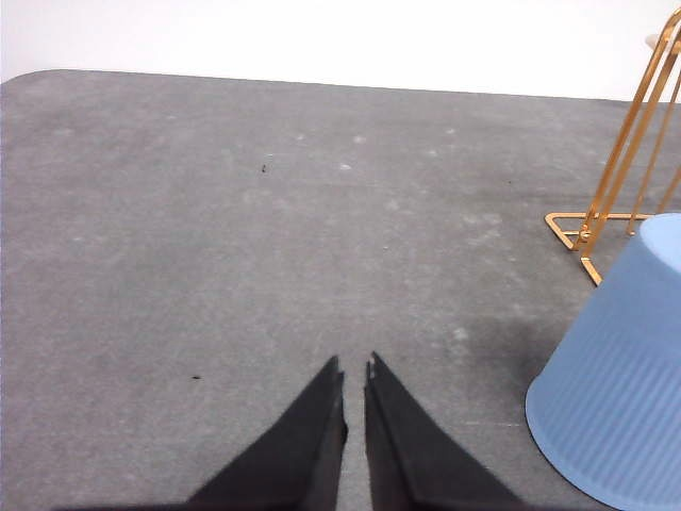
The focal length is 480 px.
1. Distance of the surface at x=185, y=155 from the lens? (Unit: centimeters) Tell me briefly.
Looking through the camera, the surface at x=185, y=155 is about 47.5 centimeters away.
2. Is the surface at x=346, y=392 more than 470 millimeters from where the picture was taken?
no
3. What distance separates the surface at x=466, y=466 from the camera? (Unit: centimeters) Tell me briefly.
From the viewpoint of this photo, the surface at x=466, y=466 is 7.7 centimeters away.
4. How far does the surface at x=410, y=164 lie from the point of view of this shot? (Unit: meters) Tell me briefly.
The depth of the surface at x=410, y=164 is 0.493 meters.
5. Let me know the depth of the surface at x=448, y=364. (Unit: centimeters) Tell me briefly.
Measured from the camera, the surface at x=448, y=364 is 27.3 centimeters away.
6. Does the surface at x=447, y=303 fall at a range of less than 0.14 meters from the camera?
no
